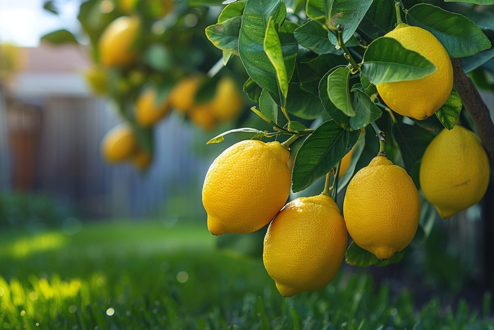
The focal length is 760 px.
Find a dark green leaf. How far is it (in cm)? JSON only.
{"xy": [449, 29], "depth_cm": 65.8}
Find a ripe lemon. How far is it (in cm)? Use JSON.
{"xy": [381, 208], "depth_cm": 64.8}
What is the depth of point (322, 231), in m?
0.671
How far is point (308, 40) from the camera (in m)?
0.684
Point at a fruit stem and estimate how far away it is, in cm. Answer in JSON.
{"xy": [346, 49], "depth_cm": 64.1}
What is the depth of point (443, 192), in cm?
69.5
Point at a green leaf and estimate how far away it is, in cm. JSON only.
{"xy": [276, 60], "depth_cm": 62.3}
